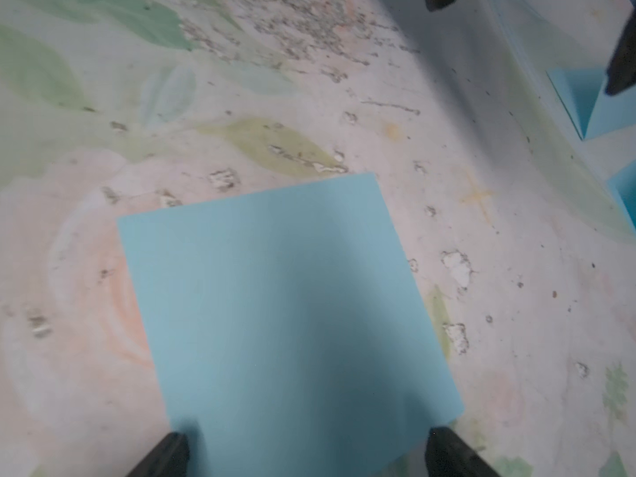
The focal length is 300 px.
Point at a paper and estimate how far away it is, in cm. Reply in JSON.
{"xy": [306, 382], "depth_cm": 11.9}
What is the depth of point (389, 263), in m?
0.147
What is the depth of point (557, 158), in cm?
22.3
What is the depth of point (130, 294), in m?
0.105
